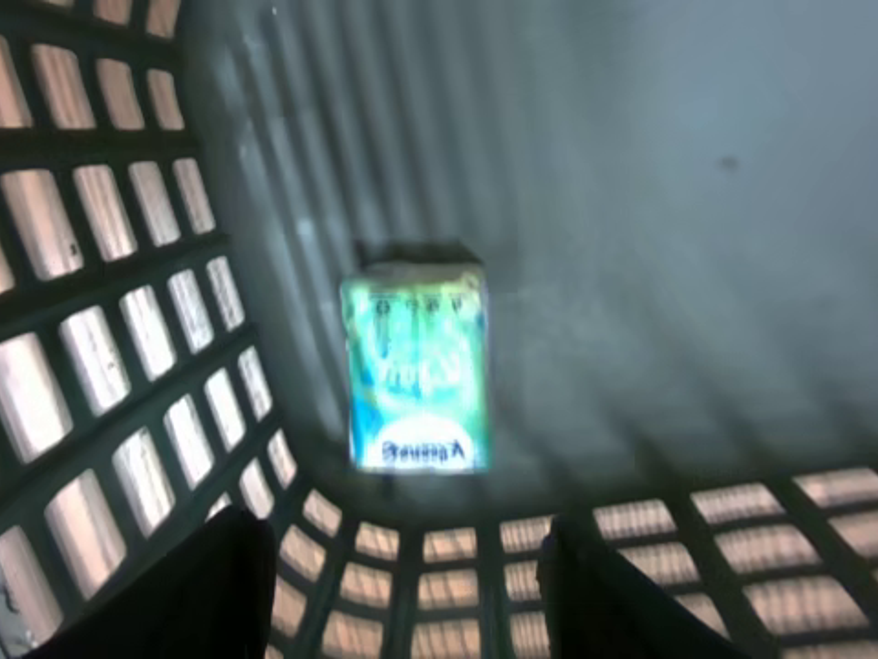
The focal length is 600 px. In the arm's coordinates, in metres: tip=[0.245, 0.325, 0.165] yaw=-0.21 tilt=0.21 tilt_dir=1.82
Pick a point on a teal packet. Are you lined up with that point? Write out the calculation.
Teal packet: pixel (414, 304)
Going straight down, the gripper lands at: (432, 341)
Offset right in the picture ≈ -0.006 m
Offset up in the picture ≈ 0.012 m
Picture right, in the arm's axes = (cos(yaw), sin(yaw)) = (cos(-0.21), sin(-0.21)) = (0.978, -0.208)
Picture up, in the arm's axes = (-sin(yaw), cos(yaw)) = (0.208, 0.978)
Move = offset right · picture right + offset up · picture up = -0.006 · (0.978, -0.208) + 0.012 · (0.208, 0.978) = (-0.003, 0.013) m
New position = tip + move = (0.245, 0.325) + (-0.003, 0.013) = (0.242, 0.338) m
Length of the move = √((-0.003)² + 0.013²) = 0.013 m
Lined up (within 0.02 m)? 0.013 < 0.02, so yes
